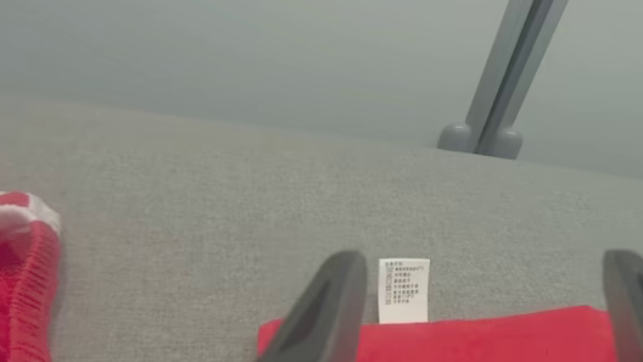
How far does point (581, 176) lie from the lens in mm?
460

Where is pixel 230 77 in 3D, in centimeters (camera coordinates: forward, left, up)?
(68.6, 9.0, 10.8)

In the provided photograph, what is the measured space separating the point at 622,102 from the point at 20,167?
2.191 ft

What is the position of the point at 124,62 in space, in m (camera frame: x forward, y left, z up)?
(0.668, 0.186, 0.115)

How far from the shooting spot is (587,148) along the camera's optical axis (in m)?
0.786

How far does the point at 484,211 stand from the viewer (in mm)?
392

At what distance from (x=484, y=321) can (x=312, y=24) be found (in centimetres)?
44.0

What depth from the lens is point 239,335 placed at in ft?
0.927

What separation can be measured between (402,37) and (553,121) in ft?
0.800

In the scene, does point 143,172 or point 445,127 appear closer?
point 143,172

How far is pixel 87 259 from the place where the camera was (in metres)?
0.308

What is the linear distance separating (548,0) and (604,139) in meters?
0.231

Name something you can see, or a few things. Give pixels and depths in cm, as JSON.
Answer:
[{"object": "table", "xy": [202, 211], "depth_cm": 34.7}]

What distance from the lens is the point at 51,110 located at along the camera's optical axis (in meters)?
0.409

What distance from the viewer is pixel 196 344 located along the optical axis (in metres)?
0.276

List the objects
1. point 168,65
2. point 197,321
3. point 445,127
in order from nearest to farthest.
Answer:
point 197,321 → point 168,65 → point 445,127

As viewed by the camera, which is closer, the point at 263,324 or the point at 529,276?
the point at 263,324

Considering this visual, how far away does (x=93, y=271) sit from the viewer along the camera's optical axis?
302 mm
